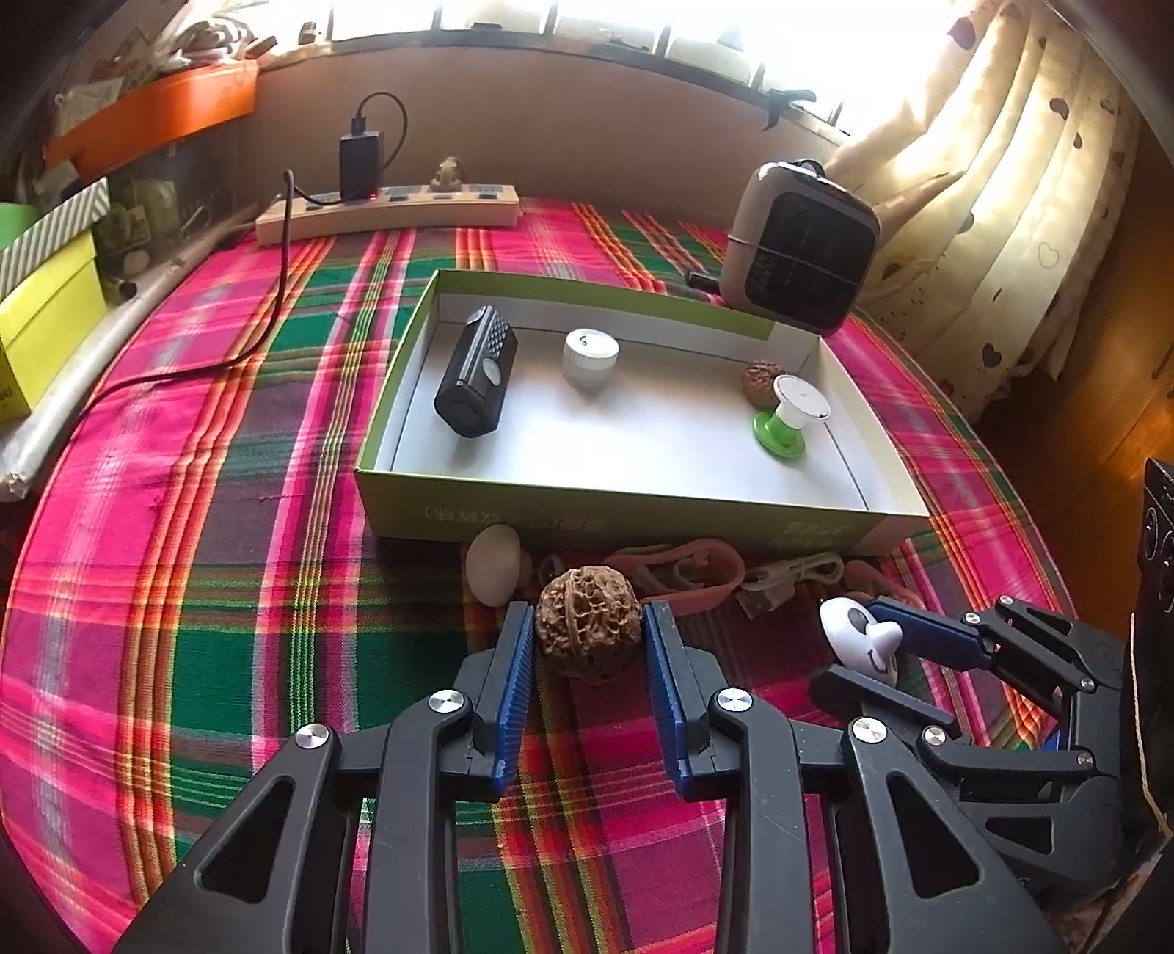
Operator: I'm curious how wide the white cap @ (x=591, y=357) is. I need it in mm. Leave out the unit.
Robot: 26
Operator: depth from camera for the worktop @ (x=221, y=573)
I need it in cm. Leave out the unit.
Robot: 12.6
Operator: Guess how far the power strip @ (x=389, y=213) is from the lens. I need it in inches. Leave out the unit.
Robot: 12.4
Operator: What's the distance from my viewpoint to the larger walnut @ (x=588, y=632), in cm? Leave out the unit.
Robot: 10.8
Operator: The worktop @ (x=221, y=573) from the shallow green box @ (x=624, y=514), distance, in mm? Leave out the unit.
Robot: 151
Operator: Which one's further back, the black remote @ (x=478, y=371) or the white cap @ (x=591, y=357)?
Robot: white cap
